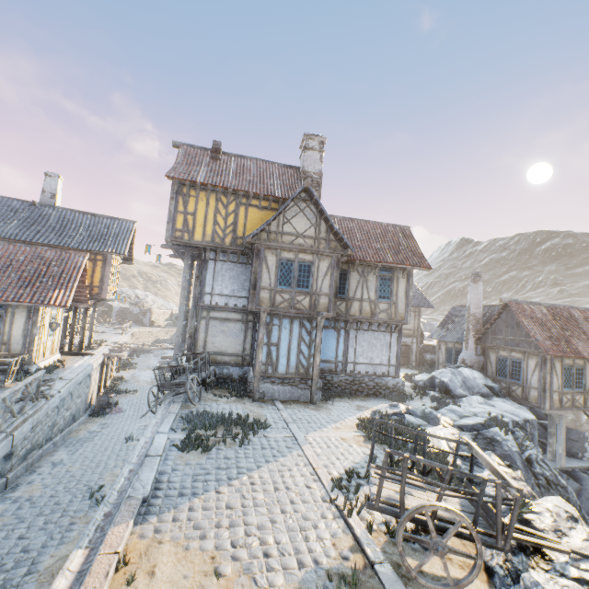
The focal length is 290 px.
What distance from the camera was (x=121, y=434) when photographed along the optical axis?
549 inches

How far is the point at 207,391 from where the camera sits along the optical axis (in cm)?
1322

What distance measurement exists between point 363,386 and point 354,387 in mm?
512

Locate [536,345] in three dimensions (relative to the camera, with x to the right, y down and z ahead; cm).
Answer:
(1356, 287, 1653)

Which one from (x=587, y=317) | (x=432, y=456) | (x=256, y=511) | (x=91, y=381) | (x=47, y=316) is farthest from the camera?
(x=587, y=317)

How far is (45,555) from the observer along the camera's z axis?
17.0ft

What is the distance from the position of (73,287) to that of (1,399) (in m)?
9.03

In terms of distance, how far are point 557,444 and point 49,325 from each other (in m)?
28.4

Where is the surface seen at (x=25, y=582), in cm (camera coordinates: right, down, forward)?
(-417, 445, 456)

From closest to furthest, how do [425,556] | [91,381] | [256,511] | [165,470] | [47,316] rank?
[425,556] → [256,511] → [165,470] → [47,316] → [91,381]

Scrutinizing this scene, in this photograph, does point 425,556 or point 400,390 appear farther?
point 400,390

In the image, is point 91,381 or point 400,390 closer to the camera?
point 400,390

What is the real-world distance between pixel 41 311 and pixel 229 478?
13.8 meters

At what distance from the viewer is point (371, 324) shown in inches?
618

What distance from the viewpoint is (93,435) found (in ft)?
44.9

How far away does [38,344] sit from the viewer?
1442cm

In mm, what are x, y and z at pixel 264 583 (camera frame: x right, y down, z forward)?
(-427, 4118, 4203)

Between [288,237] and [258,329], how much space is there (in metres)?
4.52

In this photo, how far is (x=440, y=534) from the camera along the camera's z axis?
4.61 meters

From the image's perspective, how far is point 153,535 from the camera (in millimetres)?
4898

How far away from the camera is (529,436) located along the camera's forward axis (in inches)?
458

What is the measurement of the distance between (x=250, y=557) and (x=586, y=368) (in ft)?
69.3
